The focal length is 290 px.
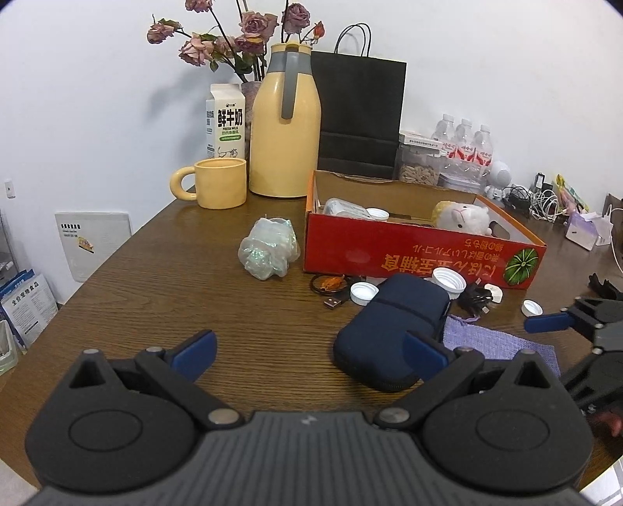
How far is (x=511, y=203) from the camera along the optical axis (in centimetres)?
74.1

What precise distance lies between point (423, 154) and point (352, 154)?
0.173 m

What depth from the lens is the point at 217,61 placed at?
19.92 inches

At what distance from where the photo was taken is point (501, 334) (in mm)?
246

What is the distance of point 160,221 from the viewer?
437mm

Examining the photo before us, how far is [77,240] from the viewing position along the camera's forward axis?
90.0 cm

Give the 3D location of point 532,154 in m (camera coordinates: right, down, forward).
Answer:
(0.744, -0.352, 0.713)

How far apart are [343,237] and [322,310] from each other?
7.8 cm

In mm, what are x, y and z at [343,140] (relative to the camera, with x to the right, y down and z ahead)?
(78, -280, 642)

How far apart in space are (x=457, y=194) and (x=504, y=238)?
0.452 ft

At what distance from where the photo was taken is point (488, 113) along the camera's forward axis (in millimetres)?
669

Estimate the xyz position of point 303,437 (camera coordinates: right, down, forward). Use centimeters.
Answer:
(-0.1, 3.7, 5.3)

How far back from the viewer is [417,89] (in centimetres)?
66.1

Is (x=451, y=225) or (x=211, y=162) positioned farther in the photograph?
(x=211, y=162)

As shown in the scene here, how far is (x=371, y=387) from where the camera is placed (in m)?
0.200

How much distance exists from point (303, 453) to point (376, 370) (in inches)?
6.14

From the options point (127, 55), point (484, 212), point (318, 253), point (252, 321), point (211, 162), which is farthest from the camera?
point (127, 55)

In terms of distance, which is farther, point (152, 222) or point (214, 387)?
point (152, 222)

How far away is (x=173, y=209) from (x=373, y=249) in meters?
0.373

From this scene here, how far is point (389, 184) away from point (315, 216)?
264 mm

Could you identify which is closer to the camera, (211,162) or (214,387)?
(214,387)

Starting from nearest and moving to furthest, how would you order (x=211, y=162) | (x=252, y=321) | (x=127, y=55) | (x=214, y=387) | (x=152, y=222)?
(x=214, y=387), (x=252, y=321), (x=152, y=222), (x=211, y=162), (x=127, y=55)

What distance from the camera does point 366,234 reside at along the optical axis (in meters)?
0.299
